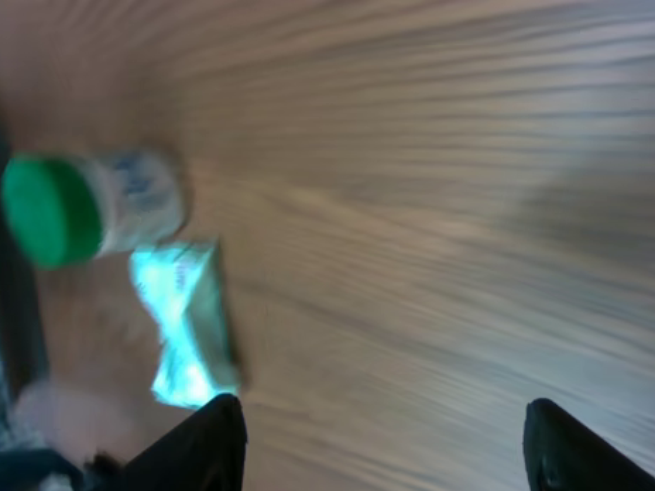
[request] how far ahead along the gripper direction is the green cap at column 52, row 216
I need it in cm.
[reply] I'd say 17 cm.
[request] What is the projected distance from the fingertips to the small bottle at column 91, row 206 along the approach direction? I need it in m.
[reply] Roughly 0.18 m ahead of the tips.
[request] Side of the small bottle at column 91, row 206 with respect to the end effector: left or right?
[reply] Looks like left.
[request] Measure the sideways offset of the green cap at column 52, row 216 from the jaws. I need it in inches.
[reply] About 8 in to the left, I think.
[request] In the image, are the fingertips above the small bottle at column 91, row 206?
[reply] No.
